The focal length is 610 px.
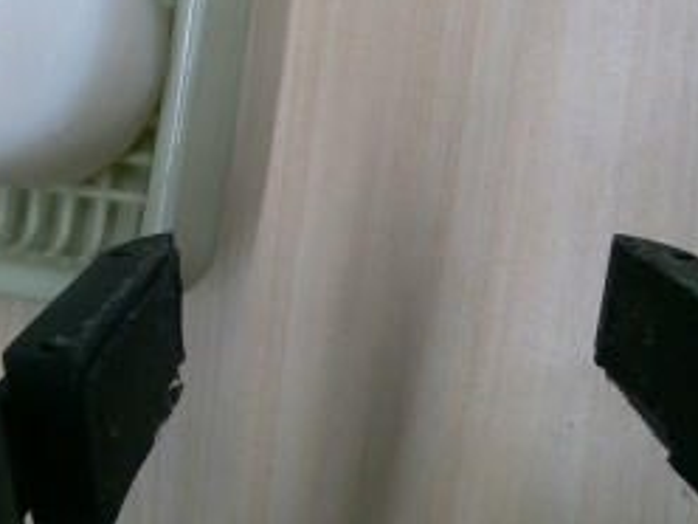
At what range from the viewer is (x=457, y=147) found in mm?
163

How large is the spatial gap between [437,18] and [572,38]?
0.036 m

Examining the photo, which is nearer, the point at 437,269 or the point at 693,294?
the point at 693,294

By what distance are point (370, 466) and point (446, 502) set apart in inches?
0.87

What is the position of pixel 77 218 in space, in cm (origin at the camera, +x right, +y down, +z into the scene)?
(-6.8, -1.1, 15.2)

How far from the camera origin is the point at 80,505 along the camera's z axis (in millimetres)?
70

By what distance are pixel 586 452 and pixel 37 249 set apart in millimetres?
149

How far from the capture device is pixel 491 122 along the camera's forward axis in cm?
16.2

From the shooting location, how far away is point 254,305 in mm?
166

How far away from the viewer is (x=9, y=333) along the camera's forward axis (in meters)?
0.170

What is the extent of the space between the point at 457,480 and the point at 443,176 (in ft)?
0.265

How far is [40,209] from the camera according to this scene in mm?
152

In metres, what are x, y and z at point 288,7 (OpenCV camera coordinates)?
(-0.017, -0.070, 0.165)

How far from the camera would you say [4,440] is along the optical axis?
0.200ft

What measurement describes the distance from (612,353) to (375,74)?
99mm

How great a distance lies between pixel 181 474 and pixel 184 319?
1.67 inches

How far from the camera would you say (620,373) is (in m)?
0.095

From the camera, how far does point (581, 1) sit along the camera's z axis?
0.160m

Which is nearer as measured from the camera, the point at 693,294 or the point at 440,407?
the point at 693,294

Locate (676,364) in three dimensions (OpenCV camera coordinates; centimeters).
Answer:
(4.3, 1.4, 8.2)

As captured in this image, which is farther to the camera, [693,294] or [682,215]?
[682,215]
